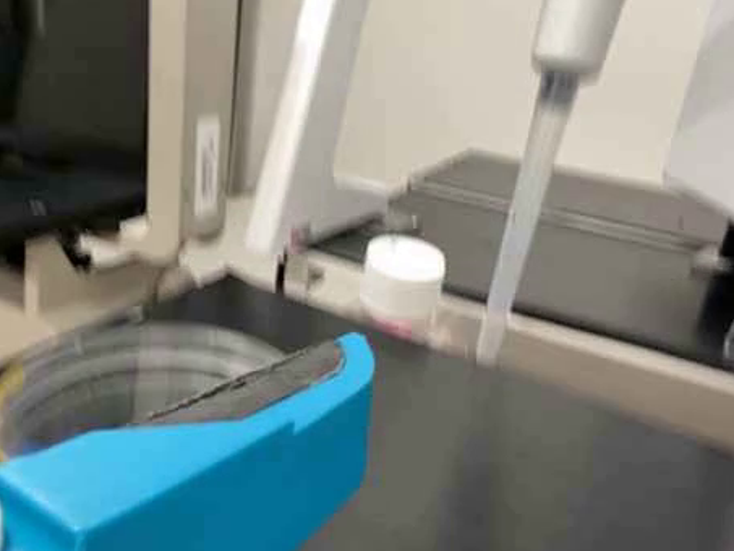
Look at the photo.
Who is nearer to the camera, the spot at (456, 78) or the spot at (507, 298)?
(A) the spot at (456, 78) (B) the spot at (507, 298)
(B)
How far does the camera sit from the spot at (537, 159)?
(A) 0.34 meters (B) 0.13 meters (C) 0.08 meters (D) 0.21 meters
(A)
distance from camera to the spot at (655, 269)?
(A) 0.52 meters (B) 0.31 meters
(A)
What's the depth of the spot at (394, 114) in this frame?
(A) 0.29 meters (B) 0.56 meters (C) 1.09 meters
(C)
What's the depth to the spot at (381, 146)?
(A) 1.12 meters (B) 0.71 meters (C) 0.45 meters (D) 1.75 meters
(A)
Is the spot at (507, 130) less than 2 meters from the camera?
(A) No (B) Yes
(B)
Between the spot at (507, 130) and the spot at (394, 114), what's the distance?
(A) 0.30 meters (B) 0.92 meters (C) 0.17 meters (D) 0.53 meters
(C)
